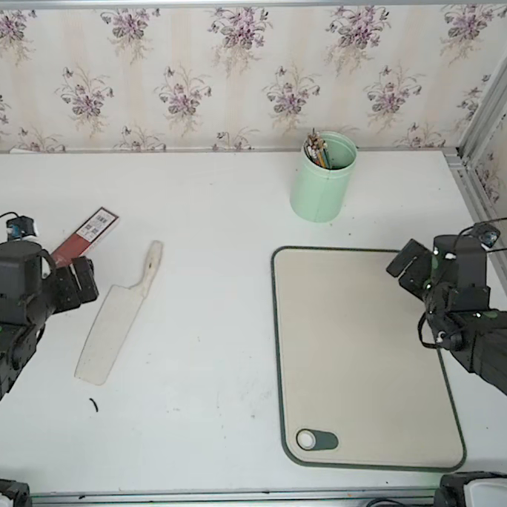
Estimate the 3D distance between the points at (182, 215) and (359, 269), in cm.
36.3
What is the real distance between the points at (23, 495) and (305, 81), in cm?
90.0
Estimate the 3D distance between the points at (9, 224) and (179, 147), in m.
0.584
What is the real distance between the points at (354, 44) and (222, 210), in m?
0.424
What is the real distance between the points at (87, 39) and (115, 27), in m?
0.064
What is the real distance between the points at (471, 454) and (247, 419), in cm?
33.8
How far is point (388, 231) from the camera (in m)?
1.101
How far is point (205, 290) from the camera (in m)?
0.999
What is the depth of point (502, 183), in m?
1.179
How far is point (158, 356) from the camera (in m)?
0.926
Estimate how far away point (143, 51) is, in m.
1.089
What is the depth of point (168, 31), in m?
1.056
